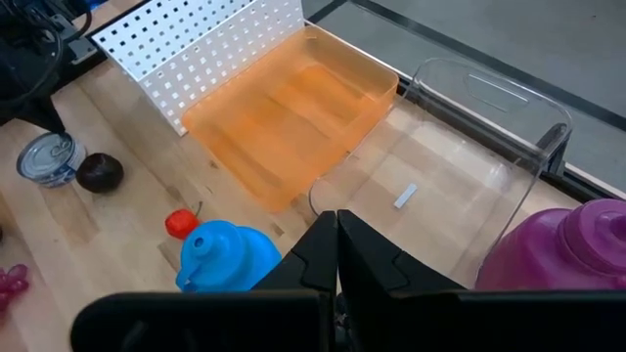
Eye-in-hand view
**From the hand camera, give the magenta bottle at (561,253)'s vertical offset from the gripper centerline. In cm, please. Digits only. Use signs: + is down.**
7.2

**By how much should the gripper move forward to bring its tips level with the magenta bottle at (561,253)? In cm, please. Digits only.**
8.8

**teleop check: sideways distance from claw to the magenta bottle at (561,253)? In cm, please. Digits only. Positive means right.**
16.1

